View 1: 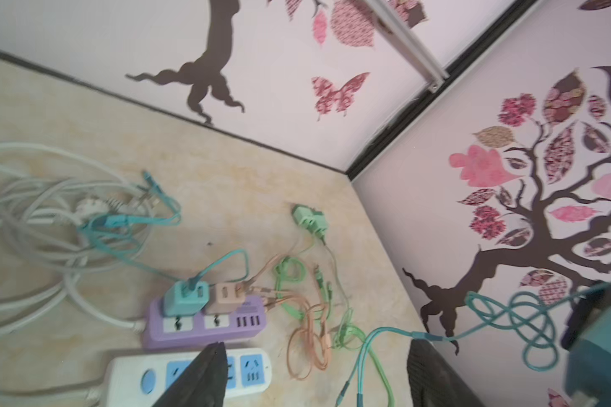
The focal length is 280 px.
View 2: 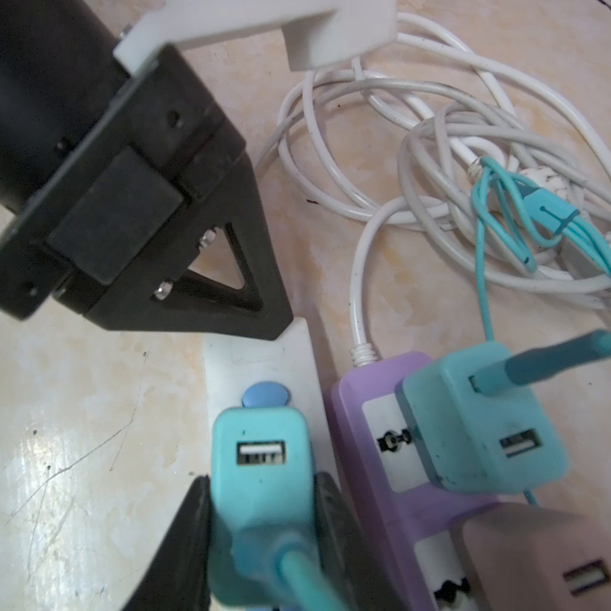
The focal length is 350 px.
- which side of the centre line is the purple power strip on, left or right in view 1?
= left
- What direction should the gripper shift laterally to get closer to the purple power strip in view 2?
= right
